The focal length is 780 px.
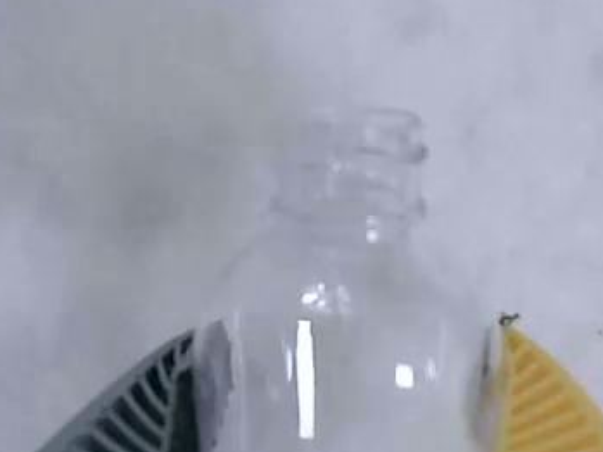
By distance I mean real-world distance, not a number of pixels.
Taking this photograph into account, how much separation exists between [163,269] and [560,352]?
0.246 ft

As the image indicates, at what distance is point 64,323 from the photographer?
0.145 meters

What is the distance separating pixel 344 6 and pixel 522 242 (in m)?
0.052

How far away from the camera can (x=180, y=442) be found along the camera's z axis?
12.1 cm

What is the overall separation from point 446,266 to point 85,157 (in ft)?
0.217

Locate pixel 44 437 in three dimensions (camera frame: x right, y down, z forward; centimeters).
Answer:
(-5.0, 4.1, 15.3)

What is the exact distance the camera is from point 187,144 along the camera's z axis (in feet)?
0.442

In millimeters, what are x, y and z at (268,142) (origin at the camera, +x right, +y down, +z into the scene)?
(-6, -14, 134)

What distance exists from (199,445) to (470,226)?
0.060m

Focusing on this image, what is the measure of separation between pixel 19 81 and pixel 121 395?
55mm

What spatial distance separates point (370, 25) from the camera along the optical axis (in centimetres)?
12.8

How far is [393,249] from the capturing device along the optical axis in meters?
0.144

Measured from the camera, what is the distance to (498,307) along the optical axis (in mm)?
142

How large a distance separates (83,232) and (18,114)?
2.3 centimetres

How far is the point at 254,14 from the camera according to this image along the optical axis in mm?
128

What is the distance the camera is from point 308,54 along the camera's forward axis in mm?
130

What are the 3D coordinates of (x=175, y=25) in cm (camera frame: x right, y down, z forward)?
(-2.1, -3.3, 12.9)

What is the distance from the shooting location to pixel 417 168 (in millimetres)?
135
